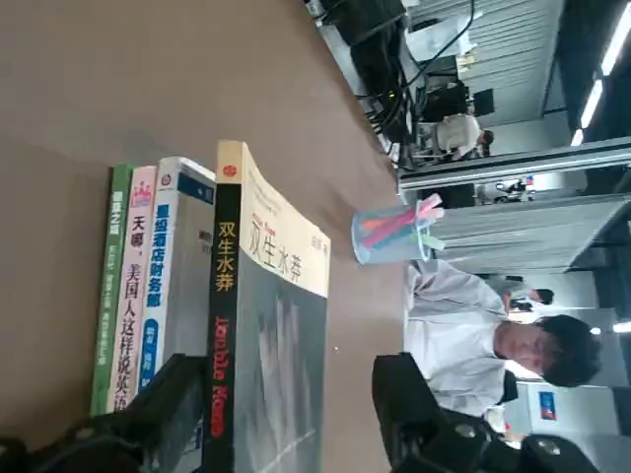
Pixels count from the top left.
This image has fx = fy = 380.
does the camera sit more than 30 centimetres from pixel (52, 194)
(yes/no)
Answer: no
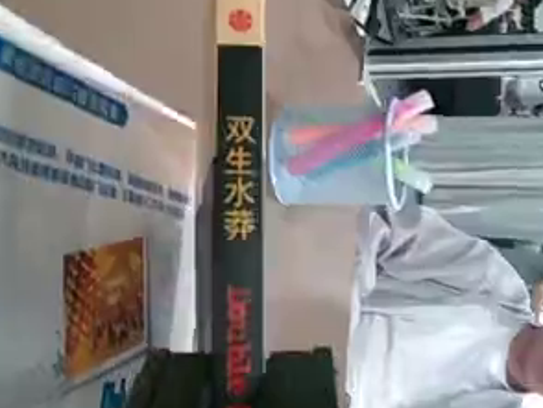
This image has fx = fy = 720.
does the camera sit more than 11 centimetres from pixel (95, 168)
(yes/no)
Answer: yes
